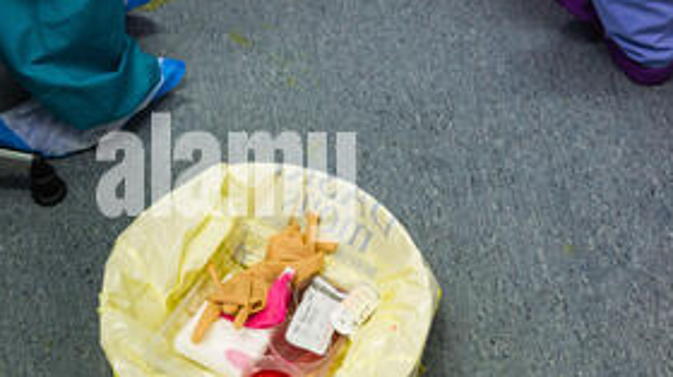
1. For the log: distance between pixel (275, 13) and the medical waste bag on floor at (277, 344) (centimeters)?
64
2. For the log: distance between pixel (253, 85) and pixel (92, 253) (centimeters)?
38
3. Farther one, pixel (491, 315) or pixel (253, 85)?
pixel (253, 85)
